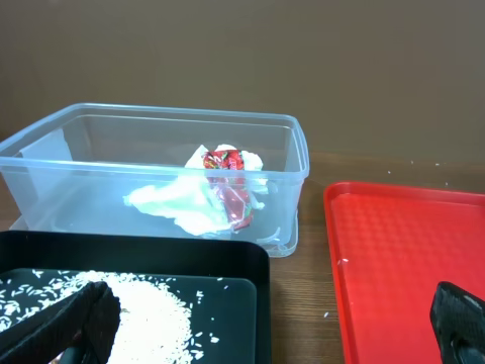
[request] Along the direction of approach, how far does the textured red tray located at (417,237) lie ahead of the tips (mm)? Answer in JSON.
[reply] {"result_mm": 269}
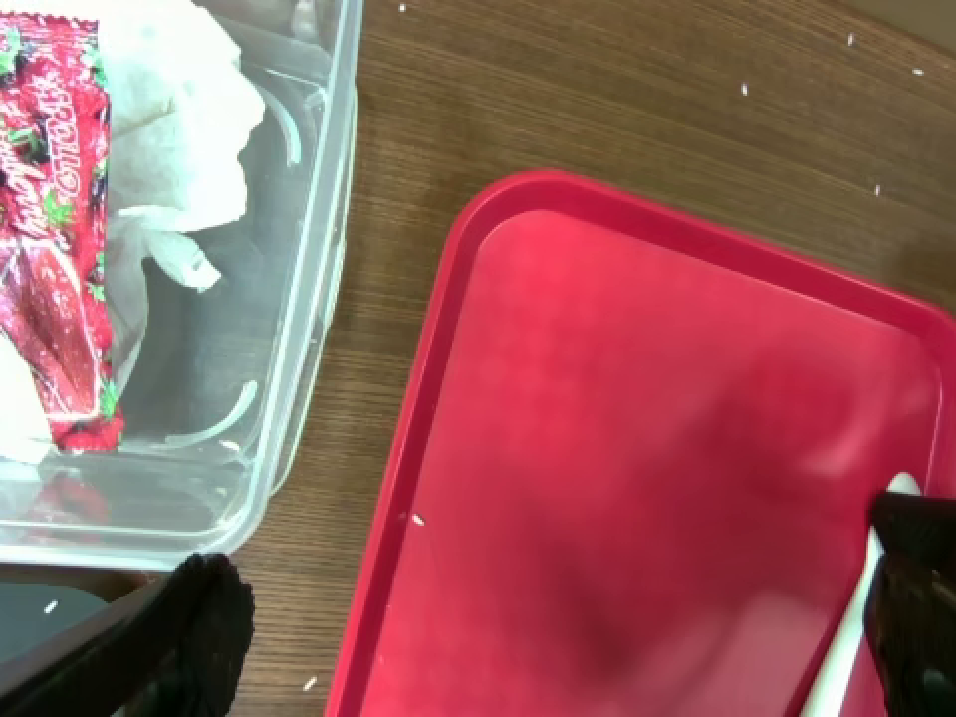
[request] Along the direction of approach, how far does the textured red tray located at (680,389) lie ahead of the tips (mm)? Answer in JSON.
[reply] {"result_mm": 204}
